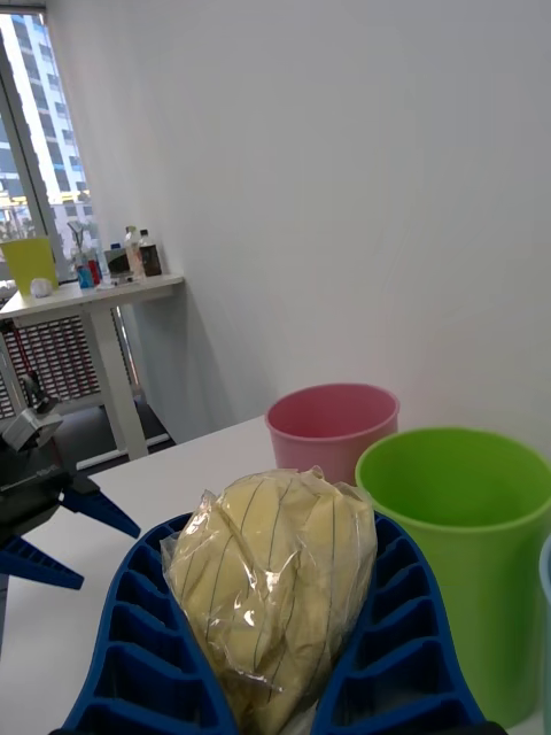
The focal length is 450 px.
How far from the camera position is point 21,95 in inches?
111.14

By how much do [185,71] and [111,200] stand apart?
142.7 centimetres

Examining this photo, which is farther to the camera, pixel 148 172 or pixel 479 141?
pixel 148 172

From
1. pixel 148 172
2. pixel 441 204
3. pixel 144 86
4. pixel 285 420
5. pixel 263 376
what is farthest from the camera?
pixel 148 172

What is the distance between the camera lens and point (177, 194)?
1434 millimetres

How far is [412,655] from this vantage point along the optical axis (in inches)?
3.35

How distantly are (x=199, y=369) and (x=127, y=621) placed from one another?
1.69 m

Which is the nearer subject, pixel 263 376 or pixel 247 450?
pixel 247 450

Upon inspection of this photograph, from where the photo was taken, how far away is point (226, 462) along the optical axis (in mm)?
919

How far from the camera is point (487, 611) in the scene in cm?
34.3

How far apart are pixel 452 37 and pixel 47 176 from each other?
125.69 inches

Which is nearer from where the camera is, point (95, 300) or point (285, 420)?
point (285, 420)

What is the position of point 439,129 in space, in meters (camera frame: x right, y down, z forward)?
(0.196, -0.281, 0.519)

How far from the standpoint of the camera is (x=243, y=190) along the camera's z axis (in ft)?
3.31

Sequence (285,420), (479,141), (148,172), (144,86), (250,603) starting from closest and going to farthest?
(250,603), (479,141), (285,420), (144,86), (148,172)

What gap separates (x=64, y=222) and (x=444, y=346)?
3.19m

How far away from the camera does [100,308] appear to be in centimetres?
157.2

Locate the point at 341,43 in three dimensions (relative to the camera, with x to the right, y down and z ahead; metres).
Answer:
(0.099, -0.458, 0.623)

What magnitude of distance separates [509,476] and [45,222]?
3.37 meters

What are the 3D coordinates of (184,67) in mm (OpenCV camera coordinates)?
(-220, -774, 1136)

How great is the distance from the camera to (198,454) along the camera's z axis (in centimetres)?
97.1

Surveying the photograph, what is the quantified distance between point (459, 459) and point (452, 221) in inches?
11.02

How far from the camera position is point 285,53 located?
0.74m
